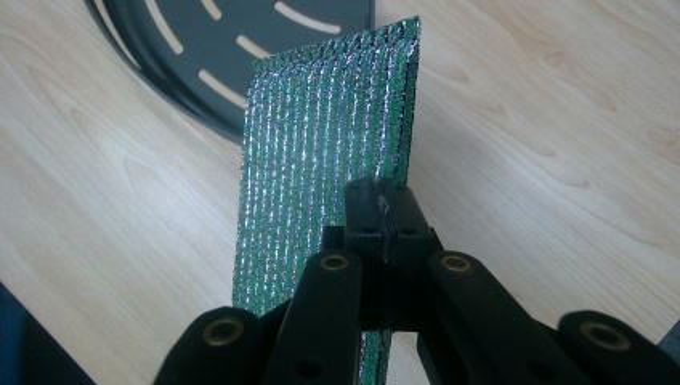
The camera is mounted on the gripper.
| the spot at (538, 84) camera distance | 26.4 cm. |
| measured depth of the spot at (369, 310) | 8.3 cm. |
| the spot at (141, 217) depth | 26.1 cm. |
